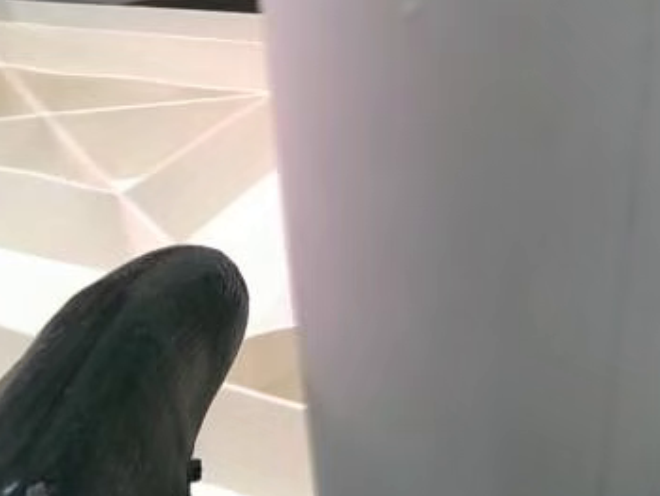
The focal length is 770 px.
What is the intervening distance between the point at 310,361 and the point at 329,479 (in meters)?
0.013

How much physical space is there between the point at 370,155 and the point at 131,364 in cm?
3.1

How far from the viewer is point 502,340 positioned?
2.32 inches

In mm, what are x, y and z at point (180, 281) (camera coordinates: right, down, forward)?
(-16, 4, 86)

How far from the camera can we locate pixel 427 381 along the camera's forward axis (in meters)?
0.063

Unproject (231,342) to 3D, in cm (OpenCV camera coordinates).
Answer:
(-1.2, 1.2, 9.8)

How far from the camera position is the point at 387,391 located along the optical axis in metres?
0.066

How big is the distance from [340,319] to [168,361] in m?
0.020

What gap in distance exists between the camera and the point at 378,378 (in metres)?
0.066

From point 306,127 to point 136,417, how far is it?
0.031 m

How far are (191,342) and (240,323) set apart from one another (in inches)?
0.81

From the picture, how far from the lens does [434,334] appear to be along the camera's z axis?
61 millimetres

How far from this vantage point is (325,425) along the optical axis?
7.1 centimetres

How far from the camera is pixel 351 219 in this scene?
6.1 cm

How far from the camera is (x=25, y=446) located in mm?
62

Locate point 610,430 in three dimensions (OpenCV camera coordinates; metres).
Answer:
(0.023, 0.015, 0.063)

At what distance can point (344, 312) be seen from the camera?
0.065 metres

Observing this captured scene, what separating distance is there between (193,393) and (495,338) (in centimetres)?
3.6
